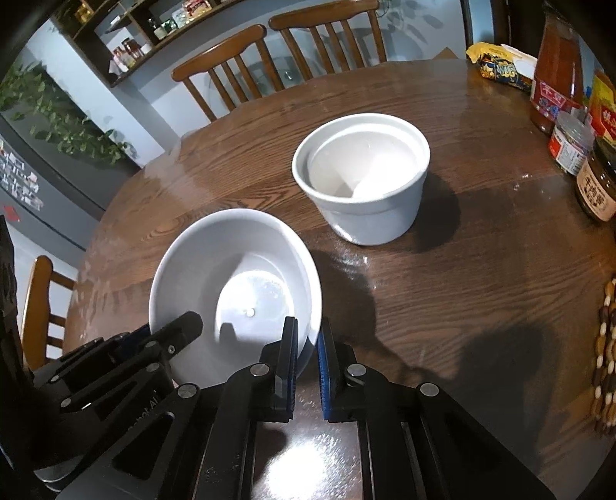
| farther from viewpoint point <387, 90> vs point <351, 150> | point <387, 90> |
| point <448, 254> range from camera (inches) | 5.7 |
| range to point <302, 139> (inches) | 9.9 |
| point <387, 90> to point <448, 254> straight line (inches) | 10.2 |
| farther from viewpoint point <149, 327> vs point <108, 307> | point <108, 307> |
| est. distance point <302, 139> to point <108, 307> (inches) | 14.4 |
